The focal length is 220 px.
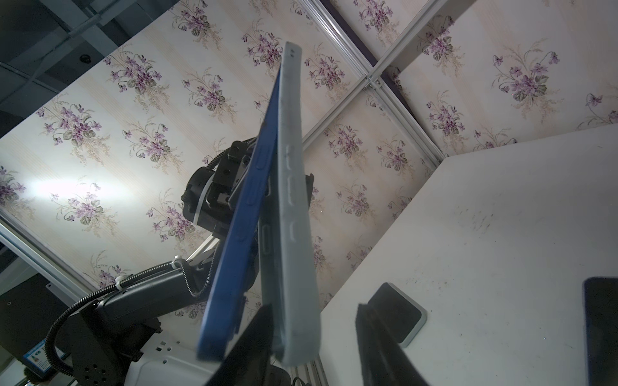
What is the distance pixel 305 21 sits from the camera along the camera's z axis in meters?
0.742

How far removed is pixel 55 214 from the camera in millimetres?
581

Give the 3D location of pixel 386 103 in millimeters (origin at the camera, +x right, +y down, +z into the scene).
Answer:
(263, -292, 776)

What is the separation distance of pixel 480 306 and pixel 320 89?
0.687 m

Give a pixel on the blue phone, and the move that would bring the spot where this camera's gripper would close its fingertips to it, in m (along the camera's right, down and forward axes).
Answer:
(240, 217), offset (-0.024, -0.042, -0.018)

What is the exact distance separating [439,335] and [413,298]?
0.091 meters

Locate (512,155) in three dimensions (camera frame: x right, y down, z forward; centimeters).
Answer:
(48.6, -8.0, 53.0)

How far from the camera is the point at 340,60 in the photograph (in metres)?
0.765

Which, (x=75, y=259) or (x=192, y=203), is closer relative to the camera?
(x=192, y=203)

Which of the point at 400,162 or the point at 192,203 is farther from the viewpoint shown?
the point at 400,162

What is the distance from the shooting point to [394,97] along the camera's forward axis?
764 millimetres

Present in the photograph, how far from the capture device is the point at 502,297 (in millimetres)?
331

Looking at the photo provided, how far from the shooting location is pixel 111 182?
0.613 meters

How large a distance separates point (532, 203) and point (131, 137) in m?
0.976

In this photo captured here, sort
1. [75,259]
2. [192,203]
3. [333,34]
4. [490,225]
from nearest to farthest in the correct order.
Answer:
[192,203] < [490,225] < [75,259] < [333,34]

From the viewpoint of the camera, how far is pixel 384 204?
791 millimetres

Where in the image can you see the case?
(291, 200)

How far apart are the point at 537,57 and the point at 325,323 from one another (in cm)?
76.4

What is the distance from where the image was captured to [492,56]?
51.2 centimetres
